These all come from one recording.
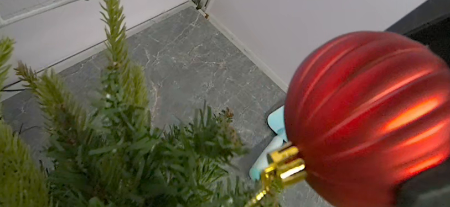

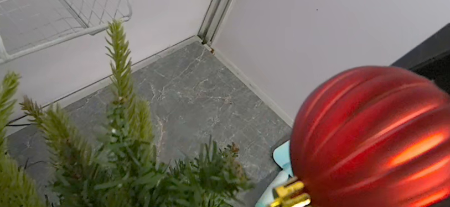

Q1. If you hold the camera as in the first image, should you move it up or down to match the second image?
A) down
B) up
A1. B

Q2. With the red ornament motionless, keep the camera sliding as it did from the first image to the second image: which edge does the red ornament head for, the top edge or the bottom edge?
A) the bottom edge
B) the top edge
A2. A

